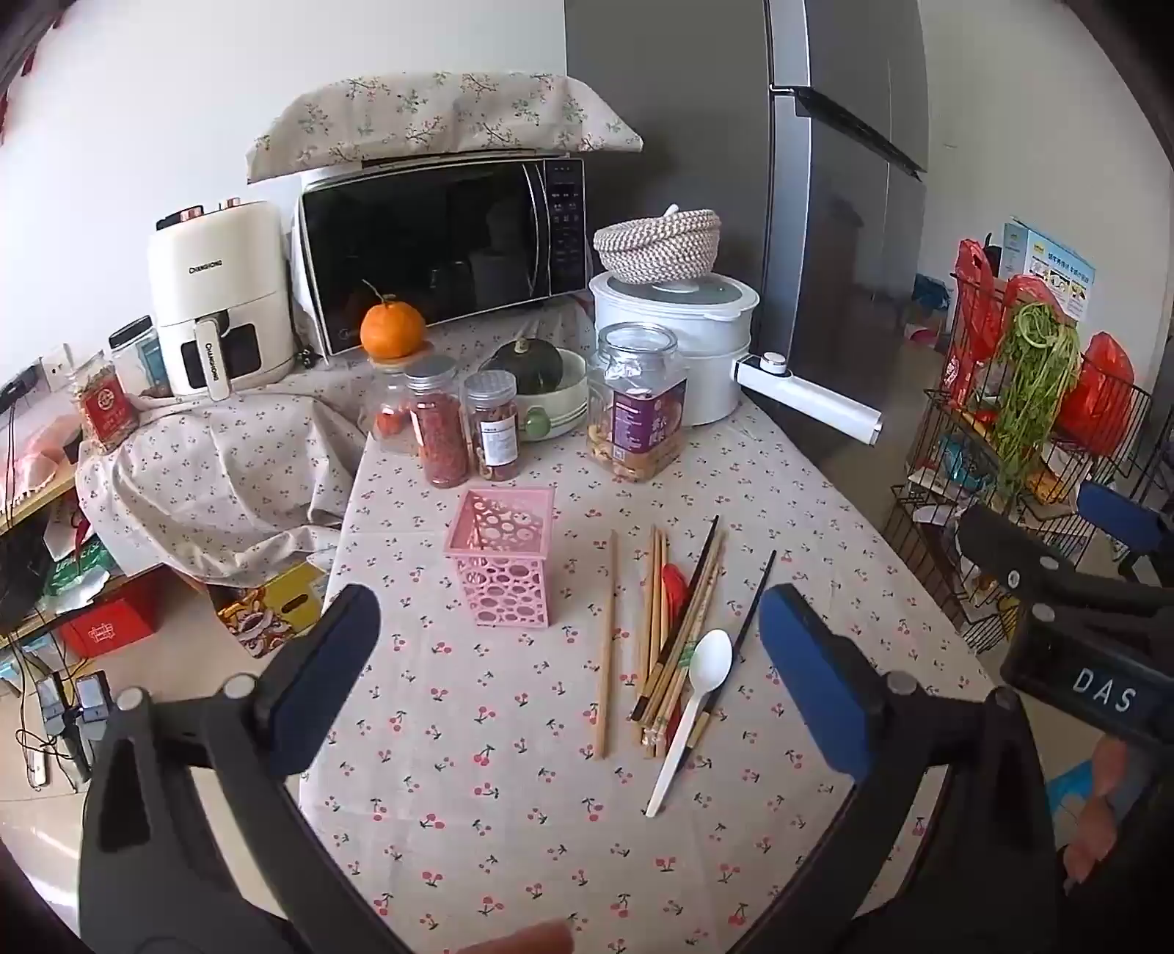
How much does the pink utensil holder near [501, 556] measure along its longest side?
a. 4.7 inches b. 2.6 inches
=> a
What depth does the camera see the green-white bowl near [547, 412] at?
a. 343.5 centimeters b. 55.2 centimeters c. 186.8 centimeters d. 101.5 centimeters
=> b
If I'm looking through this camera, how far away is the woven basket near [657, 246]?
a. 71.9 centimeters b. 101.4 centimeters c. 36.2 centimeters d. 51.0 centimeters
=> d
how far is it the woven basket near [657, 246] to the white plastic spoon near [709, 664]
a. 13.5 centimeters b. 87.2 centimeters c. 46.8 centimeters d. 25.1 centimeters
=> c
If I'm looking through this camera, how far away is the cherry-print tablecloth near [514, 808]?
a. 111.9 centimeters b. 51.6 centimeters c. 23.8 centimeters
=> c
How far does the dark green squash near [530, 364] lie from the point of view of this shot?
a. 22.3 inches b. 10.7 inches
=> a
